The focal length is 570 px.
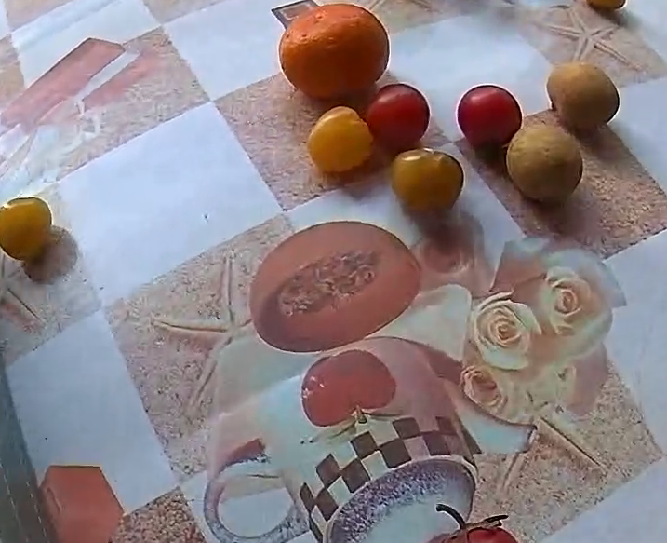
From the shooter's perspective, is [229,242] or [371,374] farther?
[229,242]

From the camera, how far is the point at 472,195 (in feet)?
0.623

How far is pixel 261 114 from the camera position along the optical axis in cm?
20.9

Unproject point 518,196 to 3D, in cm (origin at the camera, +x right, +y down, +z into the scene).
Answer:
(6.2, -2.8, 19.0)

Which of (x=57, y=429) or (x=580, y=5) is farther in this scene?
(x=580, y=5)

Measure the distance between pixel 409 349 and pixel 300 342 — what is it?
0.032 m

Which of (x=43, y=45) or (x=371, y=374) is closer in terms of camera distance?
(x=371, y=374)

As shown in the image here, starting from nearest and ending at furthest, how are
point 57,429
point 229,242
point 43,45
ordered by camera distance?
point 57,429 → point 229,242 → point 43,45

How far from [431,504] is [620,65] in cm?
20.6

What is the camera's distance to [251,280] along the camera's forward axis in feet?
0.577

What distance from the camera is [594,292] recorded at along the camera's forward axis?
172 mm

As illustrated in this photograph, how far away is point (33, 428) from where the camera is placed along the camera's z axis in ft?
0.511

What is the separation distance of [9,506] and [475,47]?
9.19 inches

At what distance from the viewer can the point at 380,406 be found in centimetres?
15.6

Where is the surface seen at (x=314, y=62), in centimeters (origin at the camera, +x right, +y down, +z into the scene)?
(-0.6, -7.2, 18.8)

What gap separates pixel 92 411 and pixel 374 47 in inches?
5.86

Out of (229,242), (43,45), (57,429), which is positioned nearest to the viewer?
(57,429)

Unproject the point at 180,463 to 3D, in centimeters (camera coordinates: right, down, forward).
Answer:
(-4.3, 5.2, 15.0)

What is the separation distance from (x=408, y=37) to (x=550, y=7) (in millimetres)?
78

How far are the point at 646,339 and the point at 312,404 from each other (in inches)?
4.25

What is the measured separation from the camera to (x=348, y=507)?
143mm

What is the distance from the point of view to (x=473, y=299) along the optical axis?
17.2 centimetres

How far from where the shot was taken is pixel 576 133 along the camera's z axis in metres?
0.204
